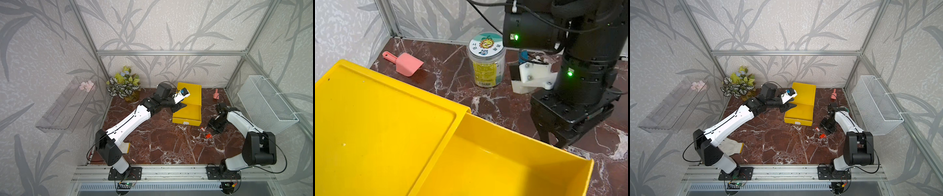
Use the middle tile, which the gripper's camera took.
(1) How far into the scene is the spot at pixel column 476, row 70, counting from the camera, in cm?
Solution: I'd say 53.3 cm.
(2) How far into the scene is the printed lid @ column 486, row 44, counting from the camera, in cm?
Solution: I'd say 51.8 cm.
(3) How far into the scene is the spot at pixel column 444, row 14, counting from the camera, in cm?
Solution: I'd say 69.9 cm.
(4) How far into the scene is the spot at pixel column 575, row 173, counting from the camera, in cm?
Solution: I'd say 23.3 cm.
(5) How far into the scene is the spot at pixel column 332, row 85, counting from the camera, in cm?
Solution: I'd say 28.2 cm.
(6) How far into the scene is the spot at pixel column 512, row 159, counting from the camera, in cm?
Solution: I'd say 27.2 cm.
